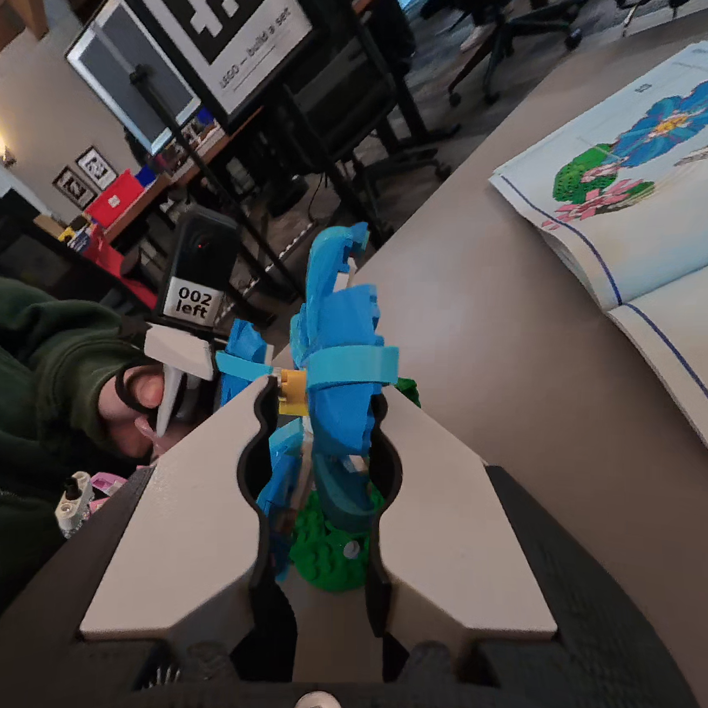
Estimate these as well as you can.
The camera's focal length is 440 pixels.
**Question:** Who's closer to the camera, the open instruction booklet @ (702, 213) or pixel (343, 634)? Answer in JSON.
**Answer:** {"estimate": "pixel (343, 634)"}

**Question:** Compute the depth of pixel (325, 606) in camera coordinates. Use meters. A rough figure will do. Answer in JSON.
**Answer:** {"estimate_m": 0.17}

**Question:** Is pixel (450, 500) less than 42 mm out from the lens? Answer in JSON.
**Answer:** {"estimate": false}

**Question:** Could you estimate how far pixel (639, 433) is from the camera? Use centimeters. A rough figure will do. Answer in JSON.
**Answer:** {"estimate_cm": 16}

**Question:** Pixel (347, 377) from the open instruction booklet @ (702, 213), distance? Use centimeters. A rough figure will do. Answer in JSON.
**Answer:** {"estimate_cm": 18}

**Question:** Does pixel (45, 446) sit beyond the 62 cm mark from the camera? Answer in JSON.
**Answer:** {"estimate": false}

